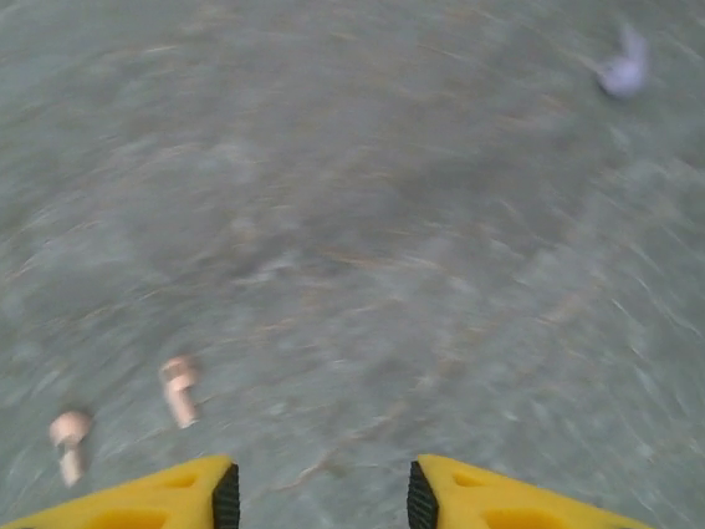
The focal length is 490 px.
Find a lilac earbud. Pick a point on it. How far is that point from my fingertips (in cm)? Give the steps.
Where the fingertips would meet: pixel (325, 477), depth ≈ 9.3 cm
Lilac earbud: pixel (623, 75), depth ≈ 23.8 cm
Forward = object depth - fingertip depth = 23.8 - 9.3 = 14.5 cm
Right of the fingertips ≈ 14.8 cm
Down from the fingertips ≈ -14.3 cm
Total distance = √(forward² + right² + down²) = √(14.5² + 14.8² + (-14.3)²) = 25.2 cm
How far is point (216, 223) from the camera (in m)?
0.255
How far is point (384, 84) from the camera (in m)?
0.255
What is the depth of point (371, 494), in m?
0.220
